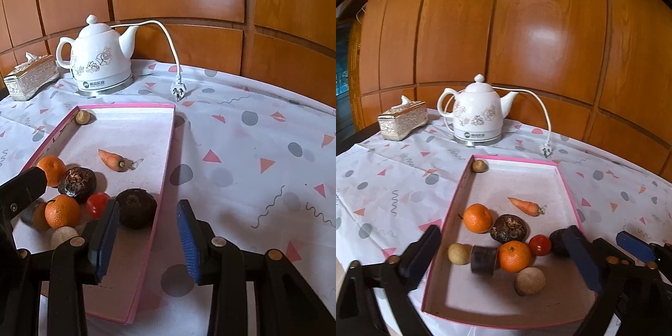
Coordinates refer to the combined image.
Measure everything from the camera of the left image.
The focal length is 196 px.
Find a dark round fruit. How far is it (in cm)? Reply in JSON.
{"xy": [136, 208], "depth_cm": 17.9}
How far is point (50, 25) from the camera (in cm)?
59.5
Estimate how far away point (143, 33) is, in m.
0.473
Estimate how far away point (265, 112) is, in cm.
33.6
